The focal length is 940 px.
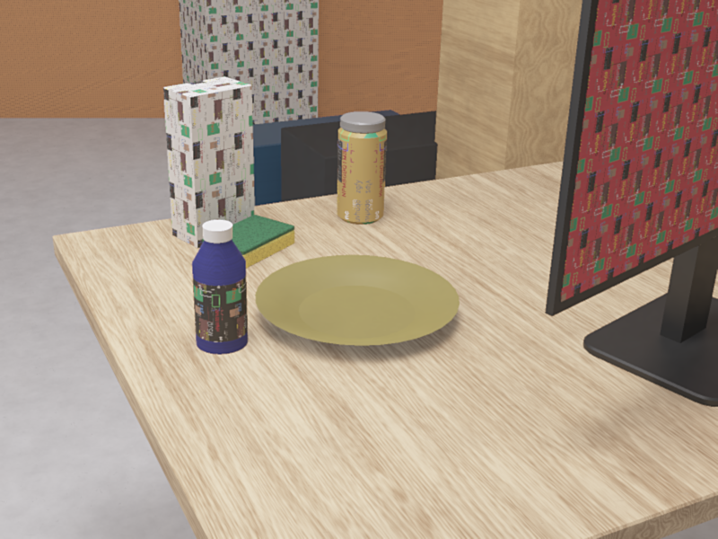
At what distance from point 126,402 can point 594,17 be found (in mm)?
1635

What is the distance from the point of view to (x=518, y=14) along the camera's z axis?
2108 millimetres

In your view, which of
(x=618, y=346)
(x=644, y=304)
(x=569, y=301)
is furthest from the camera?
(x=644, y=304)

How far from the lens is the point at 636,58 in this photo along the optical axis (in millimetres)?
756

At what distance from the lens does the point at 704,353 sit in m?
0.999

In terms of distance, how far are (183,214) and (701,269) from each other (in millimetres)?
648

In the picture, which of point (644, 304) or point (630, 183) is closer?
point (630, 183)

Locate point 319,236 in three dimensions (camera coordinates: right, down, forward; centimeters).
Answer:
(-5.4, -4.5, 129.2)

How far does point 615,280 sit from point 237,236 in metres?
0.535

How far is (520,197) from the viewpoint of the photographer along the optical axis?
57.34 inches

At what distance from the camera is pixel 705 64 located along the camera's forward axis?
83.6cm

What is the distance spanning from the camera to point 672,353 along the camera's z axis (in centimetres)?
99.8

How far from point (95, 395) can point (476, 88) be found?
1156mm

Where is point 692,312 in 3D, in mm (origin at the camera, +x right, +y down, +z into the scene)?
(359, 46, 1013)

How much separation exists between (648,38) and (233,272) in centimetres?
45.4

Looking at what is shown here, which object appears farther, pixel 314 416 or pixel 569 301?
pixel 314 416

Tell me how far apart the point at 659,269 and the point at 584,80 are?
1.855 feet

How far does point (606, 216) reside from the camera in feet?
2.637

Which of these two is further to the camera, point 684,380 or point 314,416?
point 684,380

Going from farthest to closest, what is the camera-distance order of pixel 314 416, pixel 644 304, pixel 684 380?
pixel 644 304, pixel 684 380, pixel 314 416

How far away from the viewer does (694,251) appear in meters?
0.976

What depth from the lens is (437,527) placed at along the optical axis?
75.0cm

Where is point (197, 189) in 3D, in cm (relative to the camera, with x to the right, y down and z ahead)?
(-20.7, -10.2, 121.3)
